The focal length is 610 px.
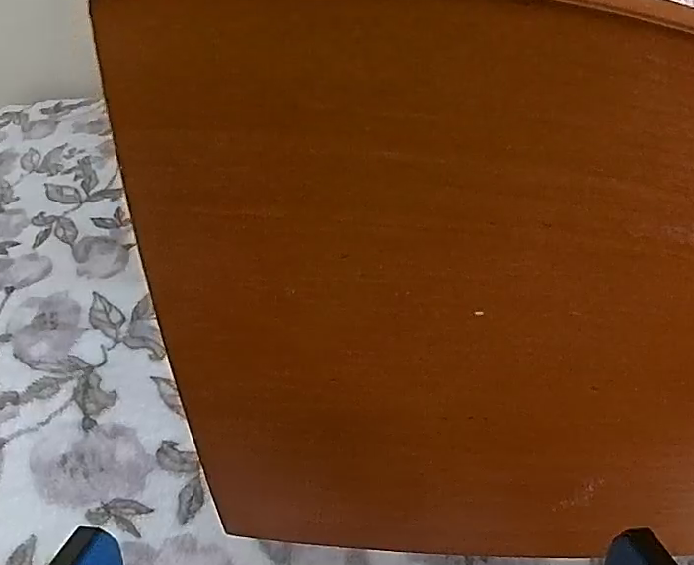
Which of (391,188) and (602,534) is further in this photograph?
(602,534)

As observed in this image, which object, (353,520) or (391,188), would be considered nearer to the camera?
(391,188)

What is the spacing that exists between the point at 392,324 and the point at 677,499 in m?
0.095

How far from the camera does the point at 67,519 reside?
27.9cm

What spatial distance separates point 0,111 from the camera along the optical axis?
0.672m

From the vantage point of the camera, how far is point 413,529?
0.486 feet

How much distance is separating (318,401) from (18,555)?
25.1 centimetres

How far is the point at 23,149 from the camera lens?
22.89 inches

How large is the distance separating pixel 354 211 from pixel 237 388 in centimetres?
4.7

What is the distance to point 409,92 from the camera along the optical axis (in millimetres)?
73

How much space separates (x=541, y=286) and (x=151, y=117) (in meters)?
0.063

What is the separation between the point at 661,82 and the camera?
0.220 ft

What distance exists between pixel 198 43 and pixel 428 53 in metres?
0.028

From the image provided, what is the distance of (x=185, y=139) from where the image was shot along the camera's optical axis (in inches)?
3.13

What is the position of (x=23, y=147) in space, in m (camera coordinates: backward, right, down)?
(-0.585, -0.352, -0.157)

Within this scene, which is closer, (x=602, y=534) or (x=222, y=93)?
(x=222, y=93)

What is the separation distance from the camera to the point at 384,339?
10.2 centimetres

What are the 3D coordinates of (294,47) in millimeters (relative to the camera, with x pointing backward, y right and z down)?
(-70, -6, -29)

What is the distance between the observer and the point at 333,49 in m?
0.070

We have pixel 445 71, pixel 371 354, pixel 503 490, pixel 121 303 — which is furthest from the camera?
pixel 121 303

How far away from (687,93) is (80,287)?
42.2 cm

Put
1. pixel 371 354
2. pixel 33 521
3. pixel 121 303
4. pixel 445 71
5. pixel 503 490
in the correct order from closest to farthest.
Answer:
1. pixel 445 71
2. pixel 371 354
3. pixel 503 490
4. pixel 33 521
5. pixel 121 303

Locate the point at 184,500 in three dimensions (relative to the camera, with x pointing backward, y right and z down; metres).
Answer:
(-0.292, -0.086, 0.112)
